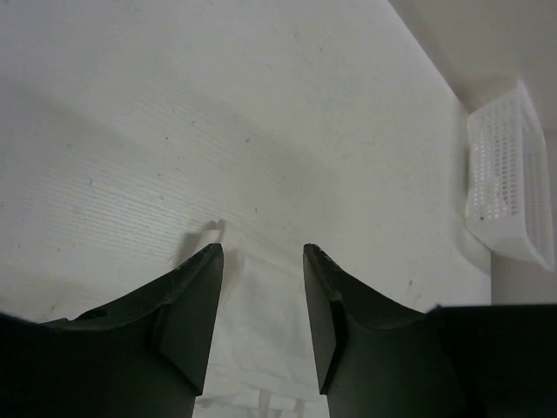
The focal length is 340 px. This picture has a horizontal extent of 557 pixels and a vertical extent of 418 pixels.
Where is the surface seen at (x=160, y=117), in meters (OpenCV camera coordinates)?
(-0.084, -0.073, 0.255)

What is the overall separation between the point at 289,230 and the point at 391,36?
39.4cm

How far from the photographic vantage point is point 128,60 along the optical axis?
242 mm

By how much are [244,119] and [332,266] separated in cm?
22.7

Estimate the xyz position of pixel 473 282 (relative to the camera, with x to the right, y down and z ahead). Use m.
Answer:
(0.398, 0.136, 0.667)

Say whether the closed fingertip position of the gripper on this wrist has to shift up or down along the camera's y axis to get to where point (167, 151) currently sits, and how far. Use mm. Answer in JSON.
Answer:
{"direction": "up", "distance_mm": 63}

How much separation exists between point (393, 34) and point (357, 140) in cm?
23.4

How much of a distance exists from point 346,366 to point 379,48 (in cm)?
52.8

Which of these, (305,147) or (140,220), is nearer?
(140,220)

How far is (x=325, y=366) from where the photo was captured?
0.336 feet

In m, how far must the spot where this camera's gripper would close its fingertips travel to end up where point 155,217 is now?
0.125

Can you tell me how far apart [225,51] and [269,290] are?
8.60 inches

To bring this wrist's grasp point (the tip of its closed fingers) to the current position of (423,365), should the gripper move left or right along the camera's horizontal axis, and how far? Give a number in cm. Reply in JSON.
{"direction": "right", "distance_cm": 2.4}

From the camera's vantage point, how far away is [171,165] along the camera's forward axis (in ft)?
0.844

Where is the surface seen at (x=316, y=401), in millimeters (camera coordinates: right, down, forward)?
(44, 188, 338)

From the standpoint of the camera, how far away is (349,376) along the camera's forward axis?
0.235 feet

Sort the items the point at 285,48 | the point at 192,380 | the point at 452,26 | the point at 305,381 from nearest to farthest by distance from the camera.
the point at 192,380 → the point at 305,381 → the point at 285,48 → the point at 452,26

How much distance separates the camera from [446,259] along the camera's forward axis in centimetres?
59.0

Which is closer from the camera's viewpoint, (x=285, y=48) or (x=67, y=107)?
(x=67, y=107)

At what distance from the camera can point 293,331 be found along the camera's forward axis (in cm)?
32.6

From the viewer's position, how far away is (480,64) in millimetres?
657

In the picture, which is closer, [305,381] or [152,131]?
[152,131]

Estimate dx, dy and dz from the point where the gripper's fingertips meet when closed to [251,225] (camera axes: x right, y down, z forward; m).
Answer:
(-0.013, -0.006, 0.154)

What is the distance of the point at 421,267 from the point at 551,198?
0.489 meters

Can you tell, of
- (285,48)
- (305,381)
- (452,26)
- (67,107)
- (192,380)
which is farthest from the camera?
(452,26)

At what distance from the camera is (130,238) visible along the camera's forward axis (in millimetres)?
232

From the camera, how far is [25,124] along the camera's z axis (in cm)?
19.7
